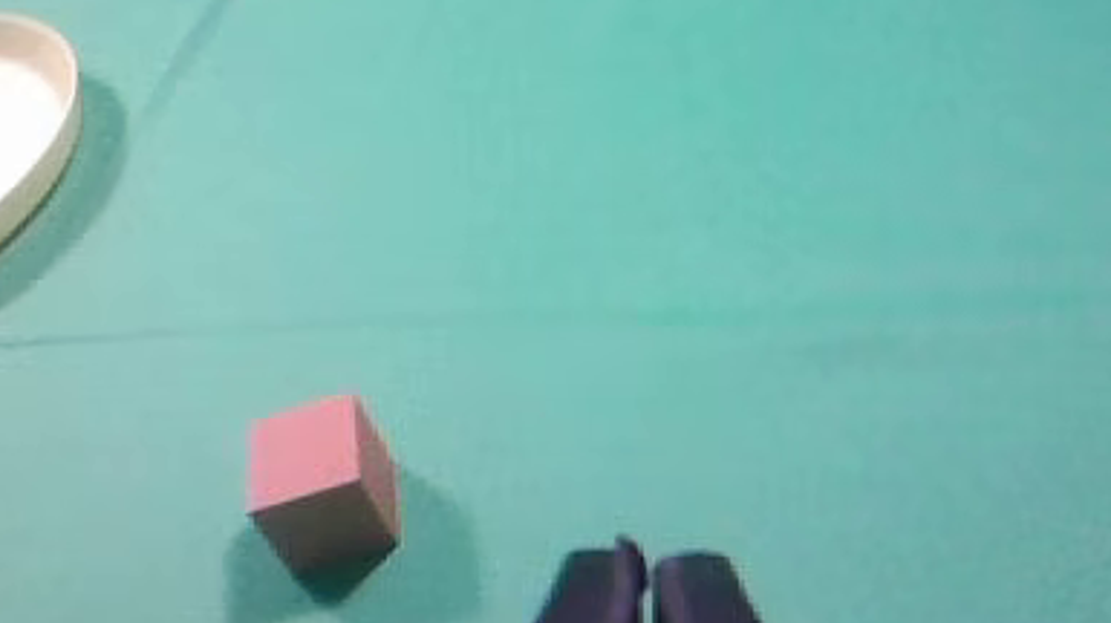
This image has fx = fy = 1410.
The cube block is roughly 3.9 centimeters across.
